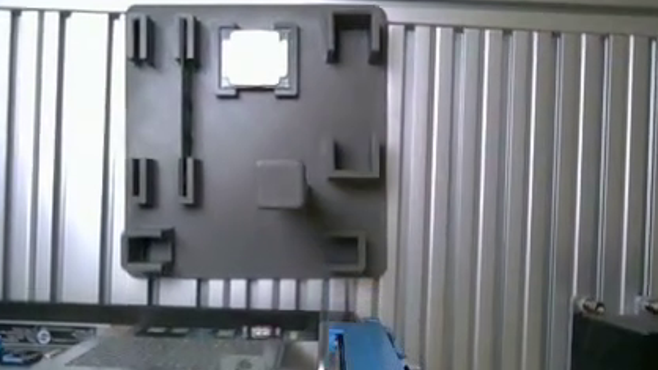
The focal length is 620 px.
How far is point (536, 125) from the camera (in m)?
0.502
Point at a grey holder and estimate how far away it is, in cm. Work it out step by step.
Location: (257, 137)
Edges: (255, 7), (255, 277)
Span in pixels = 277 - 7 = 270 px
Actual span: about 21.5 cm
Depth = focal length * actual span / span in pixels = 620 * 21.5 / 270 = 49.4 cm
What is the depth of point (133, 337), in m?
0.438
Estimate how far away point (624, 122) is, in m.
0.505
